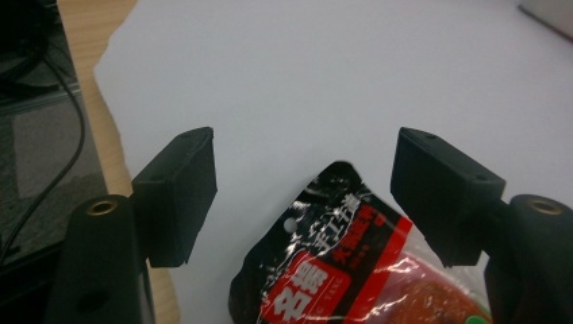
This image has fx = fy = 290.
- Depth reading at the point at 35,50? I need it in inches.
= 46.8
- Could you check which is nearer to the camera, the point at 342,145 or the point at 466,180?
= point at 466,180
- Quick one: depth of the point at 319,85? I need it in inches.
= 10.2
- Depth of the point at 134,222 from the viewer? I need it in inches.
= 2.7
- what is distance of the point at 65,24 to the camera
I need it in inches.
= 12.0
